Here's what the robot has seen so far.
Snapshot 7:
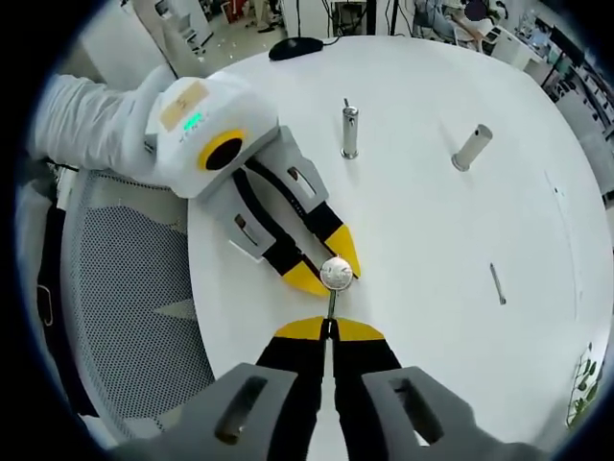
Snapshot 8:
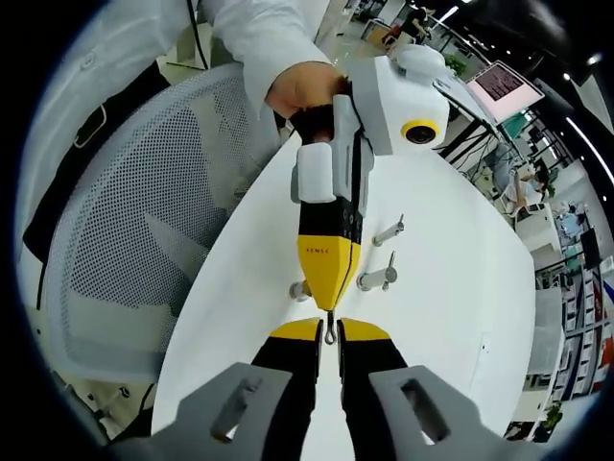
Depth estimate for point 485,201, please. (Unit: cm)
It's roughly 51.4cm from the lens.
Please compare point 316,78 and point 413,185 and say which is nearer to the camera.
That would be point 316,78.
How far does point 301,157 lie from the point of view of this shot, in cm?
It's roughly 10.2cm from the lens.
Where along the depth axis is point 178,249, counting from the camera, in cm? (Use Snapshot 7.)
Somewhere near 21.6cm.
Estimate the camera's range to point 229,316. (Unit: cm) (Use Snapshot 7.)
I'd estimate 17.5cm.
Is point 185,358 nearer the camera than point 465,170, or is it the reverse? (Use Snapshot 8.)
Point 185,358 is in front.
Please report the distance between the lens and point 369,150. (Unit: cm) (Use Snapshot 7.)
Maybe 20.8cm.
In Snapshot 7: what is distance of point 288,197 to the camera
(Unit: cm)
Maybe 14.7cm.
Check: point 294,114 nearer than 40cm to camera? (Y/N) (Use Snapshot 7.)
Y
